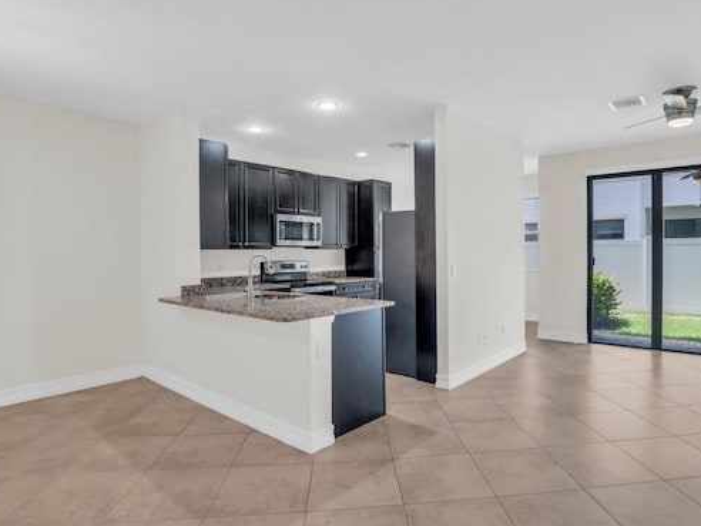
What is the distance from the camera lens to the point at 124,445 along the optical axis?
3.08 meters

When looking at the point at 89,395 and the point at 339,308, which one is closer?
the point at 339,308

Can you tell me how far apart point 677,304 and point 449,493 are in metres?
4.57

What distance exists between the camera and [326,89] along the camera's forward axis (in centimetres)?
352

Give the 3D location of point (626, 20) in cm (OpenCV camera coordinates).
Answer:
(160, -141, 234)

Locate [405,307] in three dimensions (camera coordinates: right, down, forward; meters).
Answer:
(0.59, 0.47, 4.51)

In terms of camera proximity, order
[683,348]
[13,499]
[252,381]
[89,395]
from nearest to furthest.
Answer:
[13,499], [252,381], [89,395], [683,348]

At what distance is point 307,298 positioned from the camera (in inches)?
147

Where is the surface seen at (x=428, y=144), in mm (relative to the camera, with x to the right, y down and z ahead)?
(794, -1191, 4264)

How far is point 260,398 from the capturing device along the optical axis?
10.7 feet

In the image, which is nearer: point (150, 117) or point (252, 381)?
point (252, 381)

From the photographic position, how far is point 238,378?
3.44 m

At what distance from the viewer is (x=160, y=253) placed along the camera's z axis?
173 inches

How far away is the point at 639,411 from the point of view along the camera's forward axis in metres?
3.23

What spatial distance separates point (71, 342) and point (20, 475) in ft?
5.93

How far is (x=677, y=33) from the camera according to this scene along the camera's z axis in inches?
97.0

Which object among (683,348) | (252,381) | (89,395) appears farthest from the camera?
(683,348)

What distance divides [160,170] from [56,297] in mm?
1496

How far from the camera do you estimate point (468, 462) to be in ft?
8.51

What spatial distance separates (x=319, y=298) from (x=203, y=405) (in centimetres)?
134

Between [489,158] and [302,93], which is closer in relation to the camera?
[302,93]

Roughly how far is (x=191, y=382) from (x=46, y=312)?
149 cm

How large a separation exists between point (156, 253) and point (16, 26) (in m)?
2.18
